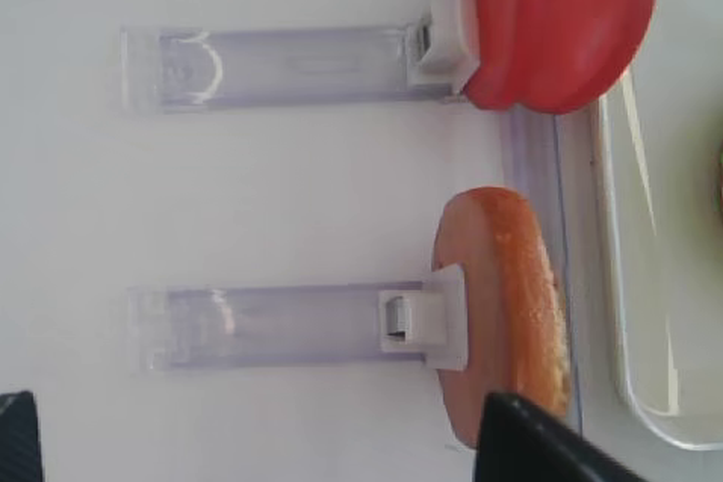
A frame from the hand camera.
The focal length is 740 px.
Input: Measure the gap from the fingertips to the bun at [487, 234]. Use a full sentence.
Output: Measured at the fingertips, my distance to the bun at [487, 234] is 14.0 centimeters.
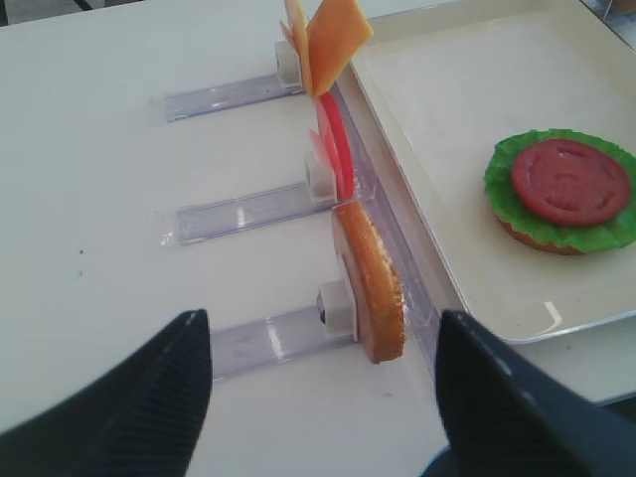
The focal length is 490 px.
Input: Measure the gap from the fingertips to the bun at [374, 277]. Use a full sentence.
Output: Measured at the fingertips, my distance to the bun at [374, 277] is 13.1 centimeters.
